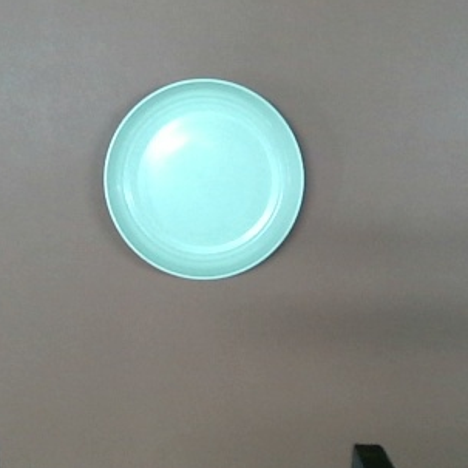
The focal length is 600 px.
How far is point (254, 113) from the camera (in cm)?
59.8
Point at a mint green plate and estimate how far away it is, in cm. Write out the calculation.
Location: (203, 159)
Edges: (104, 179), (303, 179)
Apparent span = 303 - 104 = 199 px
Real span ≈ 19.9 cm
Depth = focal length * real span / apparent span = 600 * 19.9 / 199 = 60.0 cm
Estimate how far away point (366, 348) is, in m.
0.65
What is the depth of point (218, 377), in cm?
65.6
